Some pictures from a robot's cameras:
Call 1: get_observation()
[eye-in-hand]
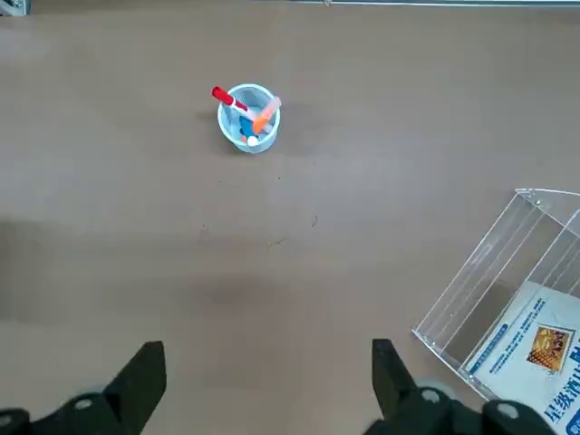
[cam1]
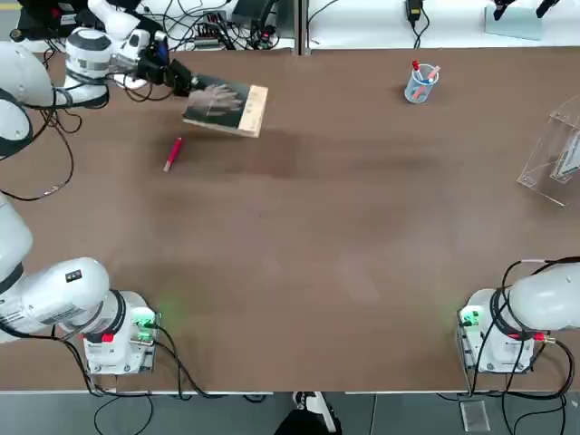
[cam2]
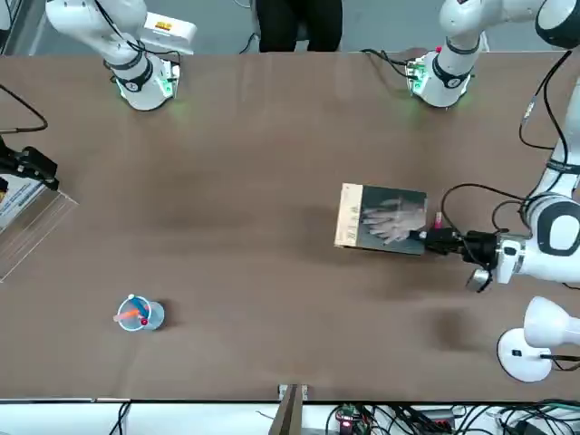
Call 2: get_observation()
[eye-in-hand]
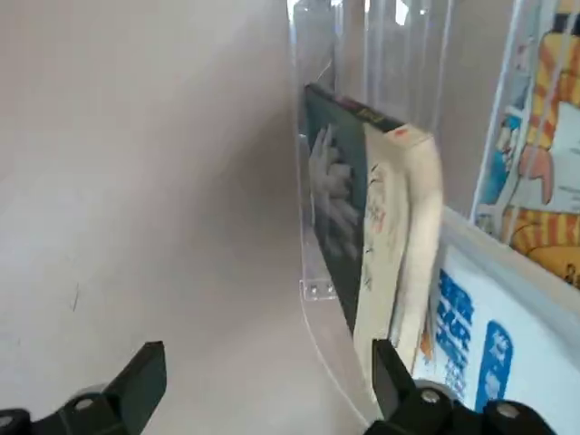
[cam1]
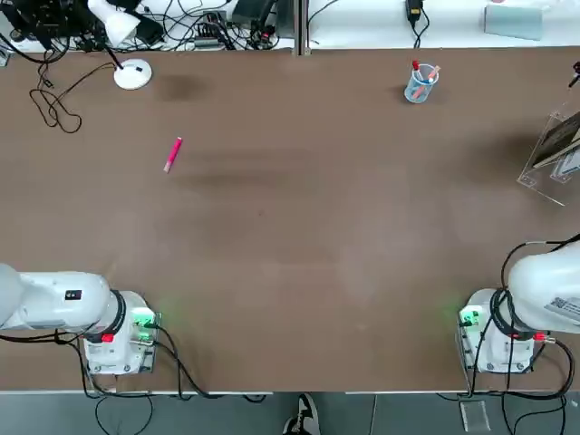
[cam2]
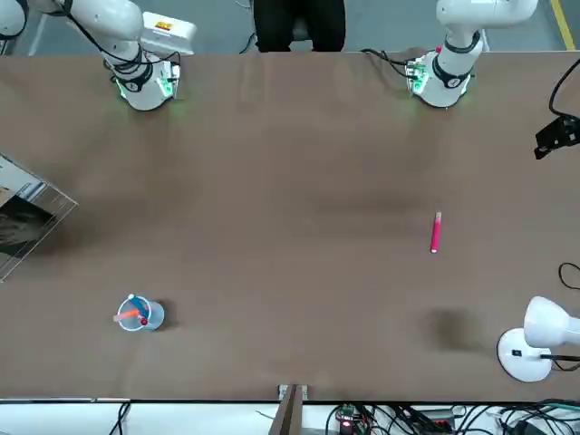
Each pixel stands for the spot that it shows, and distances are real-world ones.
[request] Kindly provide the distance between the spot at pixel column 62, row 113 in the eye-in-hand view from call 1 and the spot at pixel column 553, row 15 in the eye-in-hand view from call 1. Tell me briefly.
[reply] Close to 34 inches.
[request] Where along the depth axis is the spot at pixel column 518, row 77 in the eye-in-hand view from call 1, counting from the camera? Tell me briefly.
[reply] 24 inches.
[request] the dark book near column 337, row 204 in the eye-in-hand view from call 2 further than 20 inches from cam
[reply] nope
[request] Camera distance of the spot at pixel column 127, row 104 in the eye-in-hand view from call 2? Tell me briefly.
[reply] 13 inches.
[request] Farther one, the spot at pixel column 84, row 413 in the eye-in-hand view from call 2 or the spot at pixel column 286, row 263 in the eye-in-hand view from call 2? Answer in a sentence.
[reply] It would be the spot at pixel column 286, row 263 in the eye-in-hand view from call 2.
